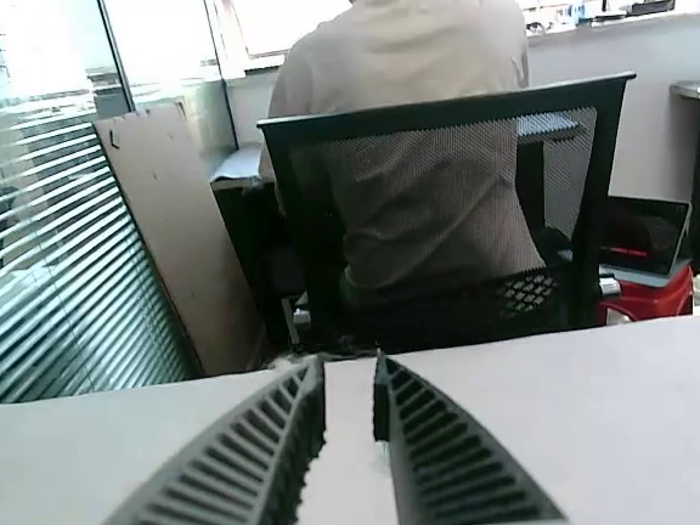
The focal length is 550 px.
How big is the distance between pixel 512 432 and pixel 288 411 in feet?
1.247

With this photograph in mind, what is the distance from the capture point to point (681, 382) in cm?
46.3

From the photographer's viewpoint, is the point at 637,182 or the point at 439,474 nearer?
the point at 439,474

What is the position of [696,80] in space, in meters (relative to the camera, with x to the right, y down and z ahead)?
(1.478, -0.774, 2.326)

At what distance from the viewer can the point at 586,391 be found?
0.473 metres

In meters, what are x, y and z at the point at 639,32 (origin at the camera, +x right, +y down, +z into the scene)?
(1.198, -0.952, 2.266)

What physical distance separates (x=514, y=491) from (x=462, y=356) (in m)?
0.477

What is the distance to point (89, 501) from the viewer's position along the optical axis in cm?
46.0

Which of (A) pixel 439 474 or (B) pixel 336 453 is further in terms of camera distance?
(B) pixel 336 453

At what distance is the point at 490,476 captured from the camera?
0.092 metres

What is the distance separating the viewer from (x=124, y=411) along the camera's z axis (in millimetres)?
571

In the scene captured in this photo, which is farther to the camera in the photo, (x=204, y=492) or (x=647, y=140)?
(x=647, y=140)

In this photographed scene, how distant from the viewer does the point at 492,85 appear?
922 millimetres

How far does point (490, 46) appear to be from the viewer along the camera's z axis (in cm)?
92.1

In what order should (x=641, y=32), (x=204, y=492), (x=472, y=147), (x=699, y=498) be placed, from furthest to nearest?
(x=641, y=32) > (x=472, y=147) > (x=699, y=498) > (x=204, y=492)

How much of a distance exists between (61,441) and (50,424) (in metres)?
0.042

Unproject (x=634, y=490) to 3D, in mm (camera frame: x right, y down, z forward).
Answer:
(196, 156, 374)

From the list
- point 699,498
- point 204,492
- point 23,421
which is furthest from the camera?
point 23,421

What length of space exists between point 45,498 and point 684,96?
268.6cm

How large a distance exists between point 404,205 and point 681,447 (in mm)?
552

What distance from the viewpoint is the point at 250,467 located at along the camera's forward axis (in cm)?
9.4

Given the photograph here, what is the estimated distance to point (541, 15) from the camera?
2271 millimetres

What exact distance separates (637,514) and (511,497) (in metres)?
0.340
